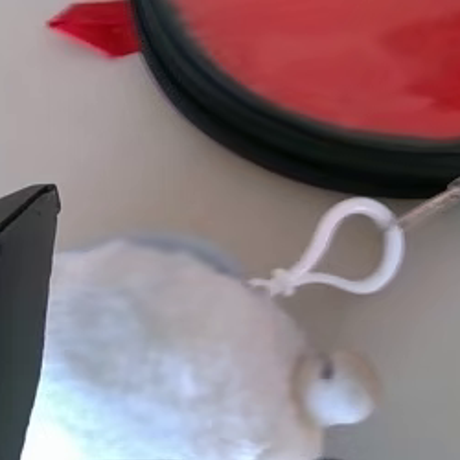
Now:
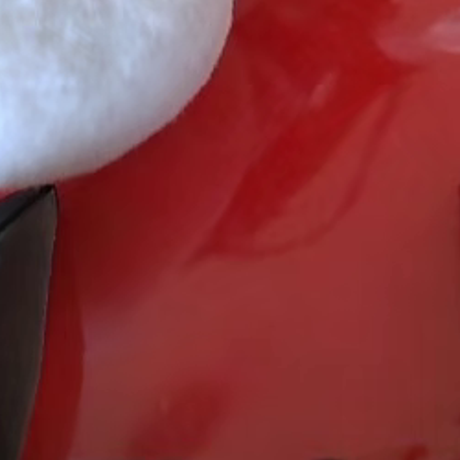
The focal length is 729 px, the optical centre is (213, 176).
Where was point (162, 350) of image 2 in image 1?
[337, 73]
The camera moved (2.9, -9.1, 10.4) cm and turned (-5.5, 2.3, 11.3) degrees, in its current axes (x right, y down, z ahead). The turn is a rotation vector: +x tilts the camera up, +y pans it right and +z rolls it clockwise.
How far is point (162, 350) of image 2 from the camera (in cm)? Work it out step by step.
Match in image 1: (337, 73)
Lens distortion: small
With the camera's turn undone = (337, 73) rotated by (5.5, -2.3, -11.3) degrees = (280, -18)
Shift in y = -18 - 350 = -368 px
Pixels from centre = -18 - 176 = -194 px
Depth = (focal length · move down - pixels from centre · move ahead) / shift = (729 · (-9.1) - (-194) · 10.4) / (-368) = (-6633.9 - (-2017.6)) / (-368) = -4616.3 / (-368) = 12.5 cm
